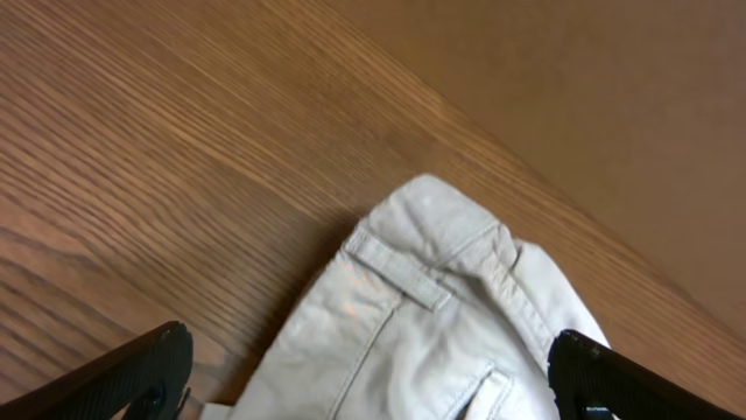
Quick one: fingertip distance to the grey garment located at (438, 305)?
(a) 18 cm
(b) 9 cm
-> (b) 9 cm
